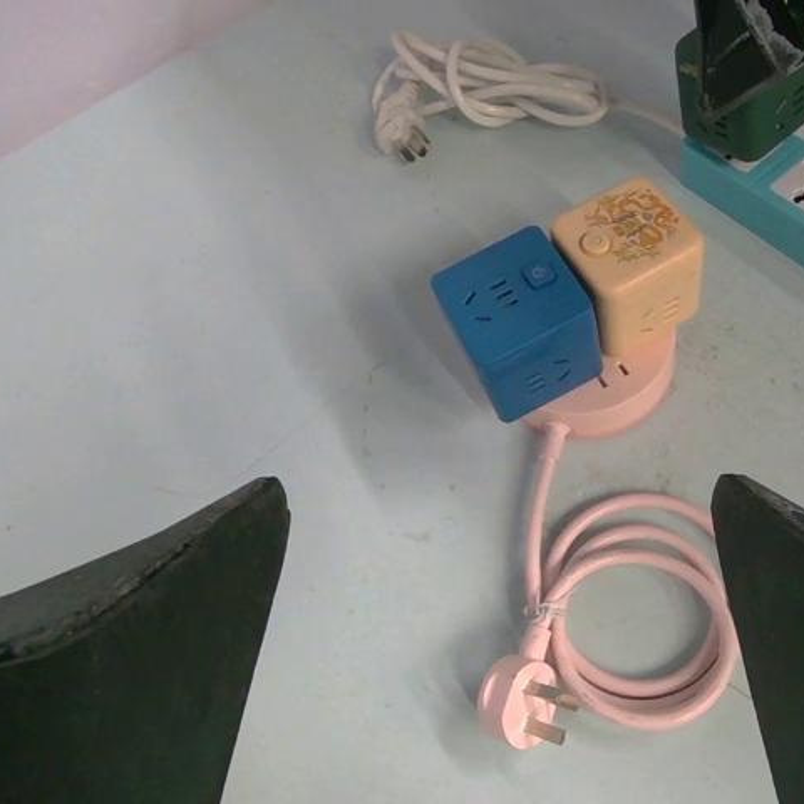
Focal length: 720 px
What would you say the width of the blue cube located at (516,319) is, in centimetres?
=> Maybe 6.0 centimetres.
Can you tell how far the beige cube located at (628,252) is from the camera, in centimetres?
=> Roughly 32.6 centimetres.
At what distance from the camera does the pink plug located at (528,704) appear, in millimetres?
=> Depth: 306 millimetres.
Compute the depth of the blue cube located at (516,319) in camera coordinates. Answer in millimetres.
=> It's about 320 millimetres away.
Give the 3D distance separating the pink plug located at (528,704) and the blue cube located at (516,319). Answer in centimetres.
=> They're about 16.6 centimetres apart.
